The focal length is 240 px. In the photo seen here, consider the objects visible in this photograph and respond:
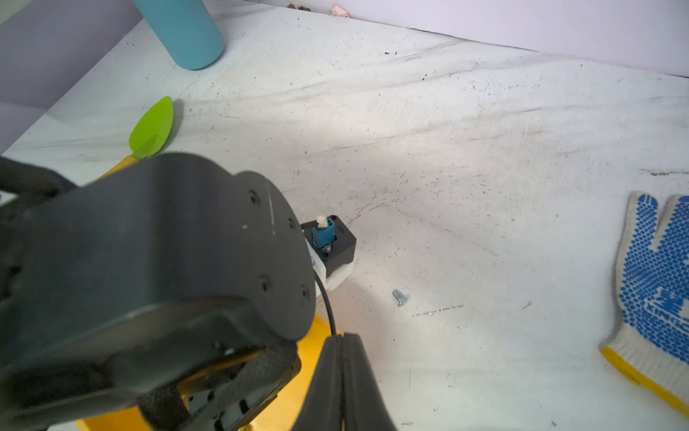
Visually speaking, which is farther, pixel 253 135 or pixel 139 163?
pixel 253 135

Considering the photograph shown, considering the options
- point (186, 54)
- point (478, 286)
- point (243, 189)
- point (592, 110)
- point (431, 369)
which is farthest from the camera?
point (186, 54)

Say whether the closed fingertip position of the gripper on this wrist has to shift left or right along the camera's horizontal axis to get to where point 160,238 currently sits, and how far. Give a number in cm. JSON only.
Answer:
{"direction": "left", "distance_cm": 4.2}

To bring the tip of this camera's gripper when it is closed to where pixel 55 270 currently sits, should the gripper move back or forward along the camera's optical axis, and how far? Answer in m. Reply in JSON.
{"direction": "back", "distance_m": 0.036}

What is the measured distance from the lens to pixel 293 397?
0.786 feet

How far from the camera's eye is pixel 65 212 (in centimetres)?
6.4

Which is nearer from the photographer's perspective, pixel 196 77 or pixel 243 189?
pixel 243 189

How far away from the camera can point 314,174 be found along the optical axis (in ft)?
1.11

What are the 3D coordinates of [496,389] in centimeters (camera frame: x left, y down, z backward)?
(-14.7, 15.4, -22.6)

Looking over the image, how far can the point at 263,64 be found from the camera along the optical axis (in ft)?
1.45

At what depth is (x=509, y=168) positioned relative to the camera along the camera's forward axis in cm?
30.8

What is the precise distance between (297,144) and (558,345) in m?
0.37

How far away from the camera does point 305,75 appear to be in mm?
417

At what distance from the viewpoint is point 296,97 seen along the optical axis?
399 mm

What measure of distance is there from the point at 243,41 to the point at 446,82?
0.39 metres

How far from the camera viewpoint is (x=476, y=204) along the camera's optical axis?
0.971 feet

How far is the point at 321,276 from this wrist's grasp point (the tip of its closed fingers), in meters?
0.08

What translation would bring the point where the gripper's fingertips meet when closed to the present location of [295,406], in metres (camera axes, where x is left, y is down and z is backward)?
(0.044, 0.127, -0.142)

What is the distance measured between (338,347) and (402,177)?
0.27m

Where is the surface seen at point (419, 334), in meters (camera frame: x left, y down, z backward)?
(-0.082, 0.118, -0.250)

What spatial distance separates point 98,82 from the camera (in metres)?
0.48

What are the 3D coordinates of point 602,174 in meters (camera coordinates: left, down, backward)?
(-0.316, -0.043, -0.291)

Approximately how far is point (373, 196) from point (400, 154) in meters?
0.07

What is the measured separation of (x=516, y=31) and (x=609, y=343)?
393 millimetres

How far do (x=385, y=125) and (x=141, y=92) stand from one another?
459 mm

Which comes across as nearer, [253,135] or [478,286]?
[478,286]

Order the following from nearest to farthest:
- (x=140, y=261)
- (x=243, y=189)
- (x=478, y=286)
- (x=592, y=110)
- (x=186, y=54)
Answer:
(x=140, y=261) → (x=243, y=189) → (x=478, y=286) → (x=592, y=110) → (x=186, y=54)
